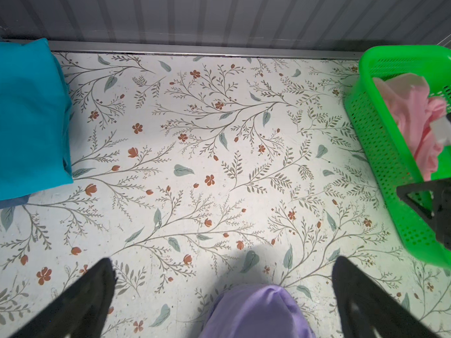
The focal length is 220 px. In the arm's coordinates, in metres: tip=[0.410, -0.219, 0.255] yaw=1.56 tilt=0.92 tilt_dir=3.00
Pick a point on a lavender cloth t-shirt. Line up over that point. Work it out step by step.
Lavender cloth t-shirt: pixel (256, 312)
Spot straight below the gripper: (189, 261)
Gap right in the image: about 0.072 m
Gap up in the image: about -0.046 m
Image right, in the arm's axes = (cos(yaw), sin(yaw)) = (cos(1.56), sin(1.56)) = (0.011, 1.000)
Image up, in the arm's axes = (-sin(yaw), cos(yaw)) = (-1.000, 0.011)
Move = gap right * image right + gap up * image up = 0.072 * (0.011, 1.000) + (-0.046) * (-1.000, 0.011) = (0.047, 0.071) m
New position = tip + move = (0.410, -0.219) + (0.047, 0.071) = (0.457, -0.148) m
Distance to move = sqrt(0.047^2 + 0.071^2) = 0.085 m
Lined up to begin with (within 0.02 m)? 0.085 >= 0.02, so no
